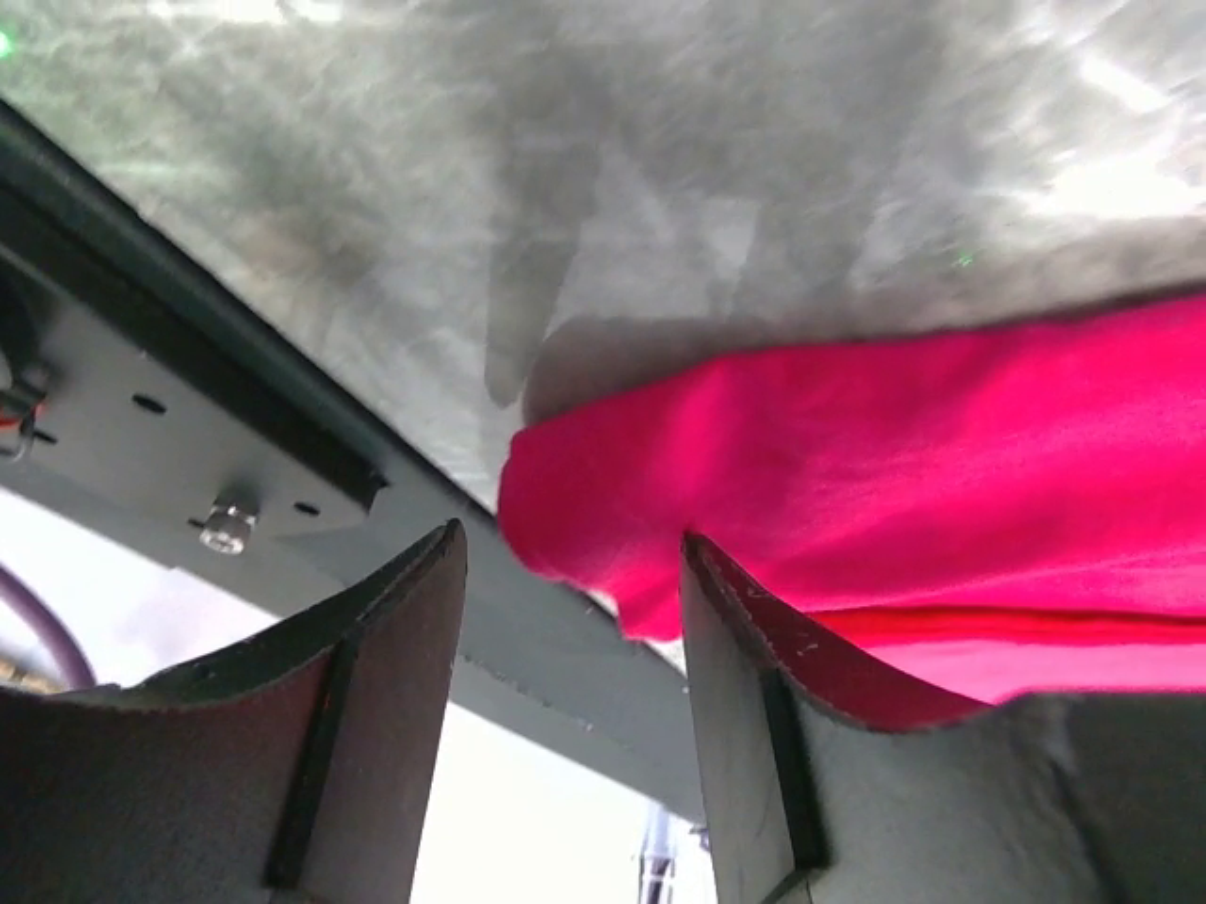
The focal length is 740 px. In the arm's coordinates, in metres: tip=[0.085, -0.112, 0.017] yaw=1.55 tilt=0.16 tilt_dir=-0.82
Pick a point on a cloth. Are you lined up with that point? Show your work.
Cloth: pixel (986, 490)
Going straight down, the gripper lands at: (571, 544)
Gap right in the picture ≈ 0.069 m
Gap up in the picture ≈ 0.031 m
Picture right, in the arm's axes = (cos(yaw), sin(yaw)) = (cos(1.55), sin(1.55)) = (0.021, 1.000)
Picture up, in the arm's axes = (-sin(yaw), cos(yaw)) = (-1.000, 0.021)
Move = gap right * picture right + gap up * picture up = 0.069 * (0.021, 1.000) + 0.031 * (-1.000, 0.021) = (-0.030, 0.070) m
New position = tip + move = (0.085, -0.112) + (-0.030, 0.070) = (0.055, -0.042) m
Distance to move = sqrt((-0.030)^2 + 0.070^2) = 0.076 m
Lined up (within 0.02 m)? 0.076 >= 0.02, so no
